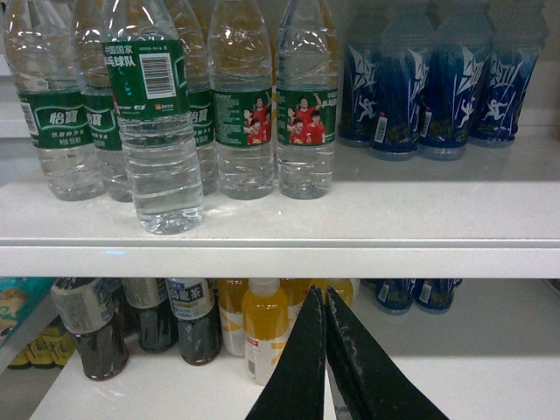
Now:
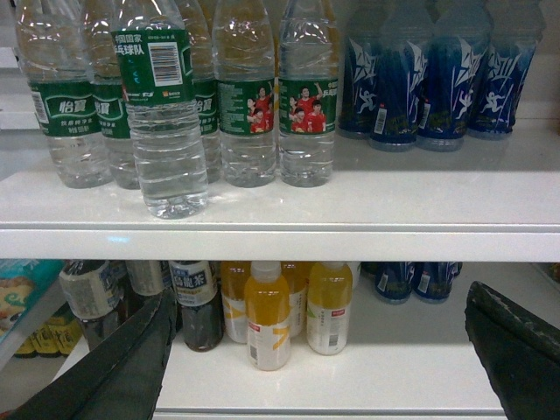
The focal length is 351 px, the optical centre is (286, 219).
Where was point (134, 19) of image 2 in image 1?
[125, 29]
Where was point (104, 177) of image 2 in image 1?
[97, 189]
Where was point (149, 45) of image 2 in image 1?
[140, 56]
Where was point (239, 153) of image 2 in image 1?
[236, 164]
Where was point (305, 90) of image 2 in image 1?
[304, 101]
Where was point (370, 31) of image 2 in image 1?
[370, 38]
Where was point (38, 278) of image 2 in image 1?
[31, 290]
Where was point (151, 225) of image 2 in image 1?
[145, 241]
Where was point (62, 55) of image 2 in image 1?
[53, 65]
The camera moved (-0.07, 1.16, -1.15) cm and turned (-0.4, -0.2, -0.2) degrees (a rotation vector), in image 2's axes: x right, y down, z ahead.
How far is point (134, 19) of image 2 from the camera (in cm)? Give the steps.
In image 1: (125, 29)
Lens distortion: small
With the camera's turn undone = (125, 29) rotated by (0.4, 0.2, 0.2) degrees = (127, 26)
Disparity in x = 127 - 134 = -7 px, too small to triangulate
Estimated depth: about 25.8 cm
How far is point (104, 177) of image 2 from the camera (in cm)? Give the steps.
In image 1: (97, 189)
Lens distortion: small
With the camera's turn undone = (97, 189) rotated by (0.4, 0.2, 0.2) degrees = (99, 186)
Disparity in y = 186 - 177 = 9 px, too small to triangulate
Estimated depth: about 41.0 cm
